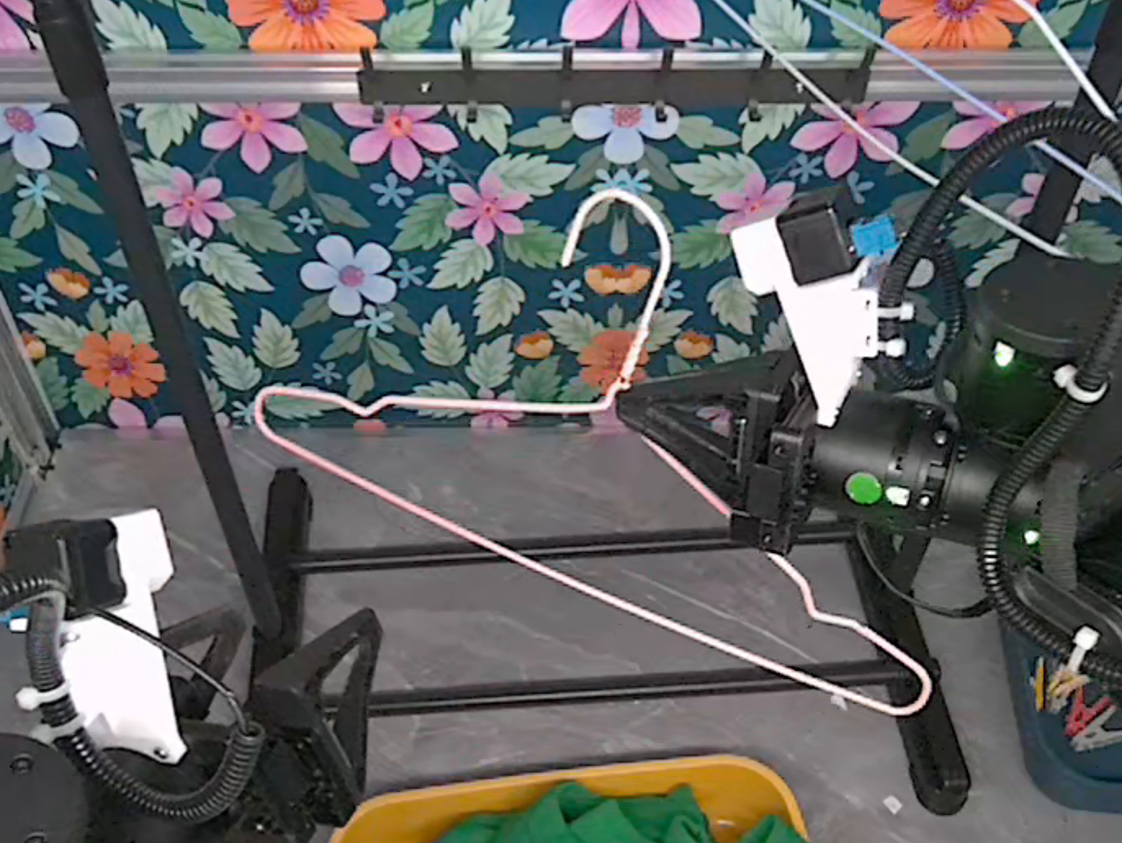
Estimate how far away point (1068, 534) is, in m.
0.465
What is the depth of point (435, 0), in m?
0.917
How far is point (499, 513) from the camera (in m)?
1.168
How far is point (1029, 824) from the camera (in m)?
0.966
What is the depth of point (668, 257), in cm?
52.9
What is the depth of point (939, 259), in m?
0.509
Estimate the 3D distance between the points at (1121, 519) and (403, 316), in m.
0.800
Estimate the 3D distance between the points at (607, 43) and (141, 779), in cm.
73.2
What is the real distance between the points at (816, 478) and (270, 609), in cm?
60.8
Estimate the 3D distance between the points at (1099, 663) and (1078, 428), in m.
0.090
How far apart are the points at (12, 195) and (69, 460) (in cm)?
27.6
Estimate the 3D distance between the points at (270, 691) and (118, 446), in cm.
91.2
